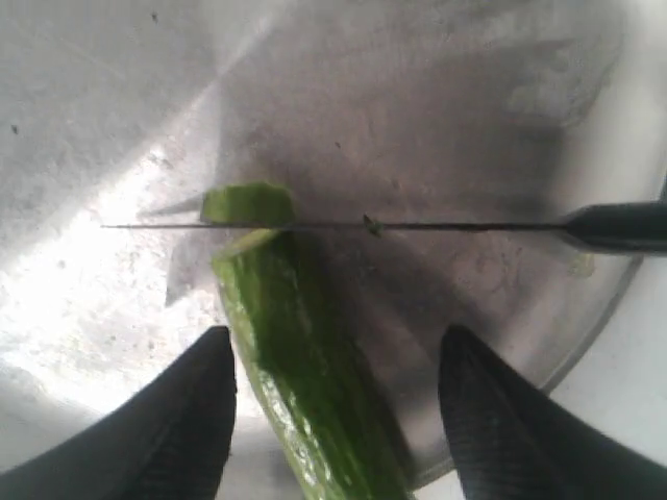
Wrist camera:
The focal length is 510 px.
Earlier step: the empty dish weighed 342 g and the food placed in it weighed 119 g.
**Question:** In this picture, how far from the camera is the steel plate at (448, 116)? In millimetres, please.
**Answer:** 146 mm.

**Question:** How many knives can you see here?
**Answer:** There is one knife.

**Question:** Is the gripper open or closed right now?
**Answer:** It's open.

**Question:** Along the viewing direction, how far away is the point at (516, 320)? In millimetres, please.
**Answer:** 152 mm.

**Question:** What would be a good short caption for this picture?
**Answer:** Slicing a cucumber with a knife

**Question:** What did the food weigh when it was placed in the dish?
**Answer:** The food weighed 119 g.

